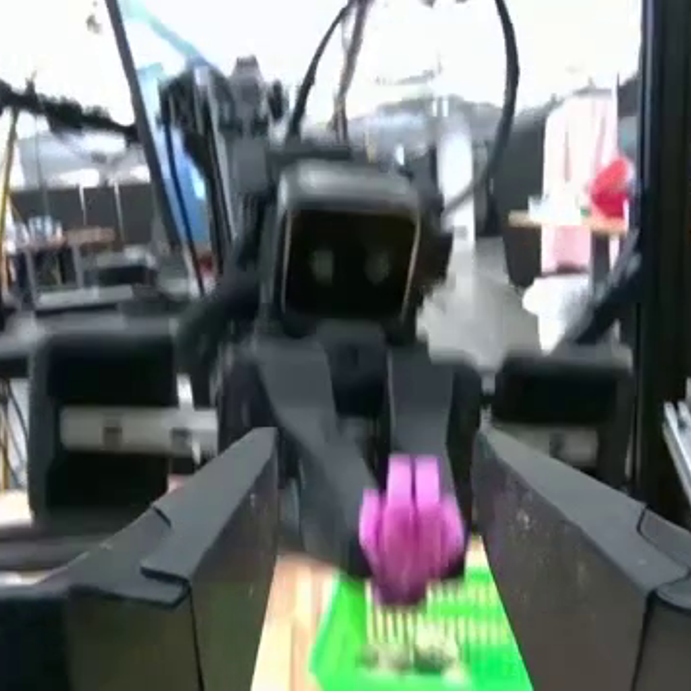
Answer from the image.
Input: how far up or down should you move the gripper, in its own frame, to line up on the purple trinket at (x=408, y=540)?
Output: 2.0 centimeters down in the tool frame.
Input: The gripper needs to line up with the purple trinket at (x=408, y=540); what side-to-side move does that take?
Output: That's 0.6 centimeters right.
